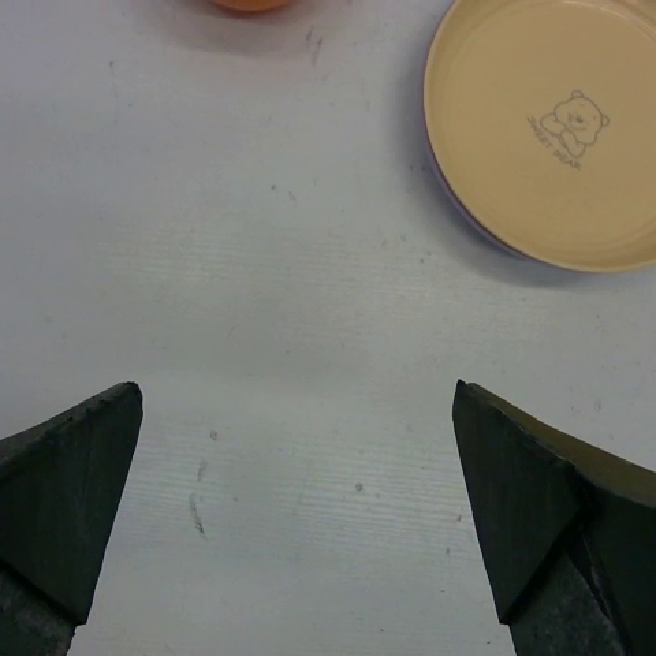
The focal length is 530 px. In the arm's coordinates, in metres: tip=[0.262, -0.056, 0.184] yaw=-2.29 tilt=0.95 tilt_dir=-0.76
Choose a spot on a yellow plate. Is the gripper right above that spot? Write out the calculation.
Yellow plate: pixel (588, 130)
Spot straight below the gripper: (285, 402)
Error right in the image ≈ 0.188 m
Error up in the image ≈ 0.170 m
Image right, in the arm's axes = (cos(yaw), sin(yaw)) = (cos(-2.29), sin(-2.29)) = (-0.659, -0.752)
Image up, in the arm's axes = (-sin(yaw), cos(yaw)) = (0.752, -0.659)
Move = error right × image right + error up × image up = 0.188 × (-0.659, -0.752) + 0.170 × (0.752, -0.659) = (0.004, -0.253) m
New position = tip + move = (0.262, -0.056) + (0.004, -0.253) = (0.266, -0.309) m
Length of the move = √(0.004² + (-0.253)²) = 0.253 m
Lined up (within 0.02 m)? 0.253 ≥ 0.02, so no
